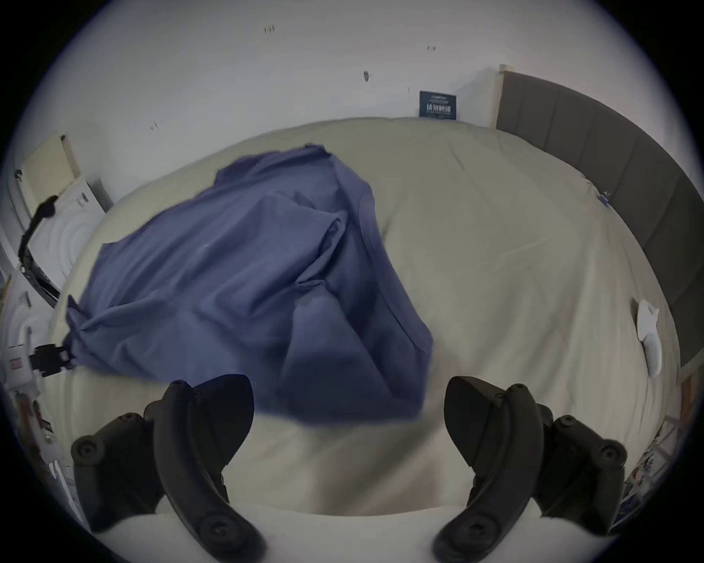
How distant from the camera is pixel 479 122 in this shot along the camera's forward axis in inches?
26.17

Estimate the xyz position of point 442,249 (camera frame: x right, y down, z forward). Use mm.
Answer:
(91, -32, 195)

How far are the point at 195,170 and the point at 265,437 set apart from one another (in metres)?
0.74

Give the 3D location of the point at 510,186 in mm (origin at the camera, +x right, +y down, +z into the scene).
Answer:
(271, -165, 266)

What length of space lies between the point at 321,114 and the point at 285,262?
31.84 inches

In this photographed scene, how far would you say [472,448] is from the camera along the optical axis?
2.93 inches

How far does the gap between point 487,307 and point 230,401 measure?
201 mm

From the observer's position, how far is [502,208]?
0.23 m

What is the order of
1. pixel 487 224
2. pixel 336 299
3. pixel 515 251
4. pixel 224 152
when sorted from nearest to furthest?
pixel 336 299, pixel 515 251, pixel 487 224, pixel 224 152

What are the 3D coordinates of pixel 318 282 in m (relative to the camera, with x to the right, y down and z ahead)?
(-0.027, 0.000, 0.166)

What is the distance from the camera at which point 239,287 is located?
0.554 feet

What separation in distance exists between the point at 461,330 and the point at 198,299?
0.786ft

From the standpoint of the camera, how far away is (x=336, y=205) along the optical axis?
22.5 cm

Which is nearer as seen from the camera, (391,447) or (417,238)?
(391,447)

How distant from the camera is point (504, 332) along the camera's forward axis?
0.458 feet

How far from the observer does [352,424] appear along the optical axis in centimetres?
11.5

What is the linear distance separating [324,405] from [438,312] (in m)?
0.11

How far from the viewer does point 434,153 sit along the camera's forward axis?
34.5 cm

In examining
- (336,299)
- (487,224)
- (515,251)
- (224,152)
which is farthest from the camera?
(224,152)

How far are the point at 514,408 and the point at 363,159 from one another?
390mm

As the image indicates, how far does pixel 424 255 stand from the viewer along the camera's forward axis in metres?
0.19

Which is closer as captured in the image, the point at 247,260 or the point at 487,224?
the point at 247,260

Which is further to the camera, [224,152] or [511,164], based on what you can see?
[224,152]
